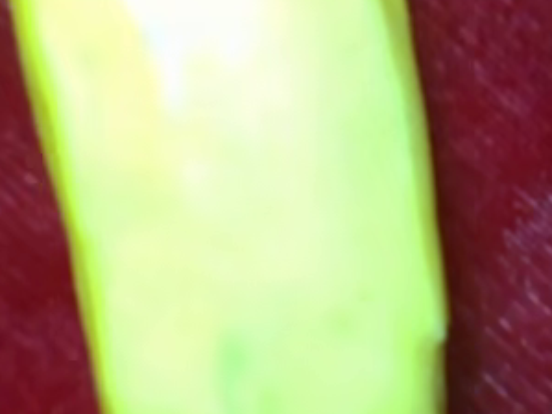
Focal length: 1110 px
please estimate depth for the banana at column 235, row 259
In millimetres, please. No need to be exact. 91
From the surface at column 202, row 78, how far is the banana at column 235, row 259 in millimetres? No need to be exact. 15
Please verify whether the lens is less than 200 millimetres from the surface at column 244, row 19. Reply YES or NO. YES
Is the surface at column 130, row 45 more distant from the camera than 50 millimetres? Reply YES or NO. YES
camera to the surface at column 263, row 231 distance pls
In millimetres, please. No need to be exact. 91
